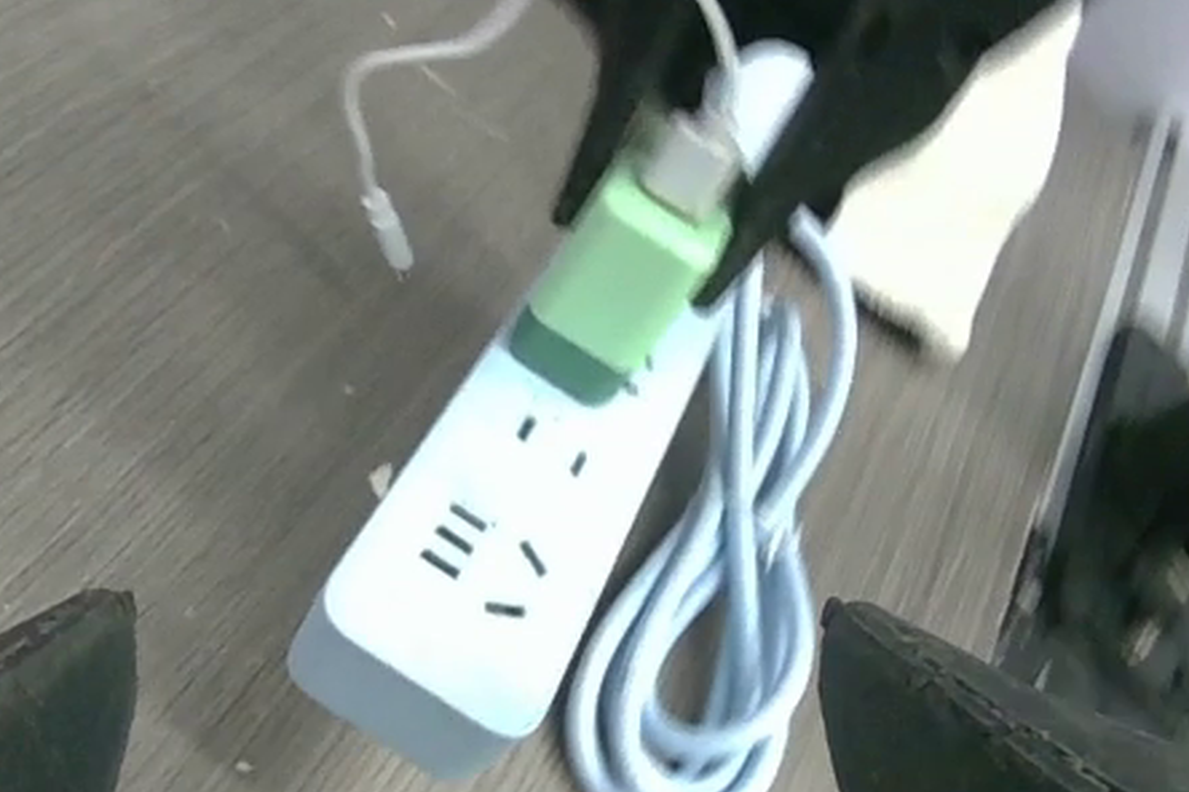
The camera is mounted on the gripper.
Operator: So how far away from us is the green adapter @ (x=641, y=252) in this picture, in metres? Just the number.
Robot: 0.216
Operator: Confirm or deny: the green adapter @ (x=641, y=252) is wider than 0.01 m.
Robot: yes
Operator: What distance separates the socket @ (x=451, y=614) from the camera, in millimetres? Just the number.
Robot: 200
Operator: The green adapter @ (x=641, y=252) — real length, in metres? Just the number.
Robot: 0.060
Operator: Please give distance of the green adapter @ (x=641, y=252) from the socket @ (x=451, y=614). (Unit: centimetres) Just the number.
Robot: 7.6
